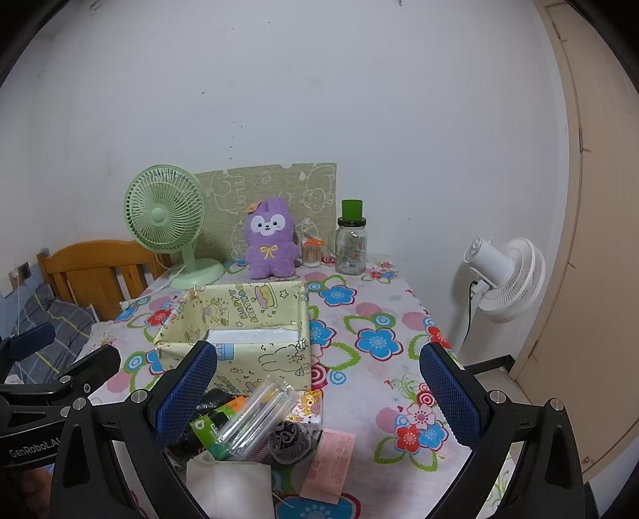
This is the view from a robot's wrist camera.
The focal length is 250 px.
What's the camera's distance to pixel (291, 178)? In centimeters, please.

Looks like 65.8 centimeters.

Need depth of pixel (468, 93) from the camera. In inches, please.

Roughly 20.9 inches.

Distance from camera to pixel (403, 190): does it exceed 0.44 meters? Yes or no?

yes

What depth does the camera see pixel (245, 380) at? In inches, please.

The depth is 11.0 inches.

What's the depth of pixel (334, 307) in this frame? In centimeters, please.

Maybe 49.8 centimeters.

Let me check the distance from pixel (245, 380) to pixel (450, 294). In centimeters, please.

It comes to 81.5 centimeters.

